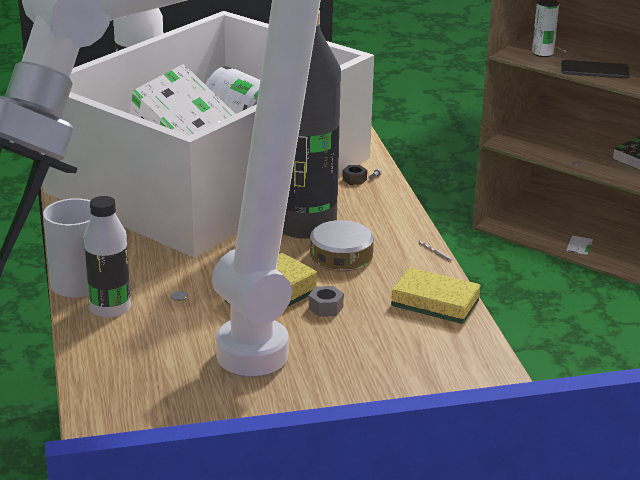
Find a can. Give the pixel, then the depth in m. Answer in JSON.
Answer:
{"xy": [341, 245], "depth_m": 1.672}

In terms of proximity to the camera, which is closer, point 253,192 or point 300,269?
point 253,192

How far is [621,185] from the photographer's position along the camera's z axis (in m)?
3.036

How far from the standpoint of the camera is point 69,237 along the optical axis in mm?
1573

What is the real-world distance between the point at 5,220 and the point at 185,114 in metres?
1.689

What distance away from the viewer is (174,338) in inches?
60.58

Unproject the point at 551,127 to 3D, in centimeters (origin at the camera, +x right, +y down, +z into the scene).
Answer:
(60.2, -29.3, 332.1)

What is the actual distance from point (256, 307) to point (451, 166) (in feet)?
7.550

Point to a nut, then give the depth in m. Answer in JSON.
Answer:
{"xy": [326, 301], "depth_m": 1.579}

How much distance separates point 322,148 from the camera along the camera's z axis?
169.7cm

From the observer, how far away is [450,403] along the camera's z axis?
113.8 cm

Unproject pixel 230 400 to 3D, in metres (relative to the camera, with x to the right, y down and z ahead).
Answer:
(-0.100, 0.180, 1.432)

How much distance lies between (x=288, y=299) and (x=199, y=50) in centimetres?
69.7

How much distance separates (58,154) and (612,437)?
1.971 feet

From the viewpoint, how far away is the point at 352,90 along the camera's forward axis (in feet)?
6.183

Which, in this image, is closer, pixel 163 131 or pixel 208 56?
pixel 163 131

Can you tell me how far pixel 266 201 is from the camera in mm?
1389

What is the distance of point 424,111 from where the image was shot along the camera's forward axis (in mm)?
4005

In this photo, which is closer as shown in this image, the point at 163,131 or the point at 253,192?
the point at 253,192
